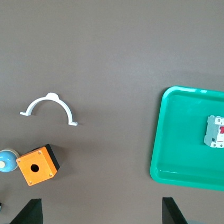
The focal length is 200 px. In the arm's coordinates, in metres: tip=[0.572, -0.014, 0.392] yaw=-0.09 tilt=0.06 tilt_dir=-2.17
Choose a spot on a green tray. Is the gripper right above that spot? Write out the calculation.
Green tray: pixel (166, 158)
Where the gripper would land: (114, 125)
Offset right in the image ≈ 0.145 m
Offset up in the image ≈ -0.094 m
Image right, in the arm's axes = (cos(yaw), sin(yaw)) = (cos(-0.09), sin(-0.09)) = (0.996, -0.090)
Image up, in the arm's axes = (-sin(yaw), cos(yaw)) = (0.090, 0.996)
Move = offset right × image right + offset up × image up = 0.145 × (0.996, -0.090) + (-0.094) × (0.090, 0.996) = (0.136, -0.107) m
New position = tip + move = (0.572, -0.014) + (0.136, -0.107) = (0.708, -0.121) m
Length of the move = √(0.136² + (-0.107)²) = 0.173 m
Lined up (within 0.02 m)? 0.173 ≥ 0.02, so no
